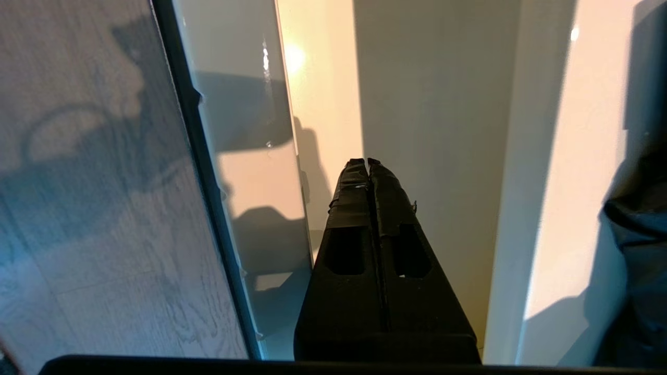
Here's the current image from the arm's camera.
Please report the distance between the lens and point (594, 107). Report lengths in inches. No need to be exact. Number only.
4
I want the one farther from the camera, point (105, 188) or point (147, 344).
point (147, 344)
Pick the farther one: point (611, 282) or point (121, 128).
point (121, 128)
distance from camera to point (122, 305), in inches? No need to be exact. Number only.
20
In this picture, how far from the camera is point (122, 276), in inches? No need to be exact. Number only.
19
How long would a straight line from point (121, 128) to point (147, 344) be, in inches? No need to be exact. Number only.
14
